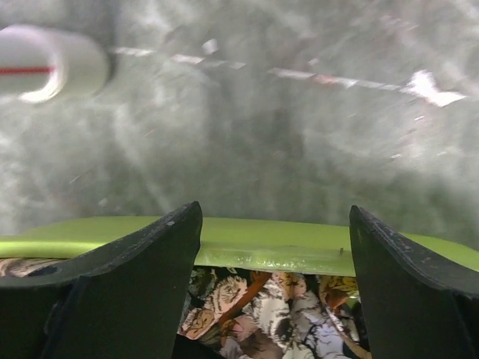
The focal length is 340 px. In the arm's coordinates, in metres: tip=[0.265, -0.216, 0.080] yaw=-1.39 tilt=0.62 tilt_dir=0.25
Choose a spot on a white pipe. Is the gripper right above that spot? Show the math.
White pipe: at (37, 63)
Going straight down, the gripper lands at: (284, 170)
Gap right in the picture ≈ -0.103 m
Gap up in the picture ≈ 0.063 m
Picture right, in the arm's axes = (cos(yaw), sin(yaw)) = (cos(-1.39), sin(-1.39)) = (0.180, -0.984)
Picture up, in the arm's axes = (-sin(yaw), cos(yaw)) = (0.984, 0.180)
Move = gap right × picture right + gap up × picture up = -0.103 × (0.180, -0.984) + 0.063 × (0.984, 0.180) = (0.043, 0.113) m
Goal = tip + move = (0.265, -0.216) + (0.043, 0.113) = (0.308, -0.103) m
Length of the move = √(0.043² + 0.113²) = 0.121 m
Lined up (within 0.02 m)? 0.121 ≥ 0.02, so no
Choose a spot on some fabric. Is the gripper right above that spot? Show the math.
Fabric: at (260, 315)
Going straight down, the gripper lands at: (284, 170)
Gap right in the picture ≈ -0.010 m
Gap up in the picture ≈ -0.071 m
Picture right, in the arm's axes = (cos(yaw), sin(yaw)) = (cos(-1.39), sin(-1.39)) = (0.180, -0.984)
Picture up, in the arm's axes = (-sin(yaw), cos(yaw)) = (0.984, 0.180)
Move = gap right × picture right + gap up × picture up = -0.010 × (0.180, -0.984) + (-0.071) × (0.984, 0.180) = (-0.072, -0.003) m
Goal = tip + move = (0.265, -0.216) + (-0.072, -0.003) = (0.193, -0.219) m
Length of the move = √((-0.072)² + (-0.003)²) = 0.072 m
Lined up (within 0.02 m)? 0.072 ≥ 0.02, so no
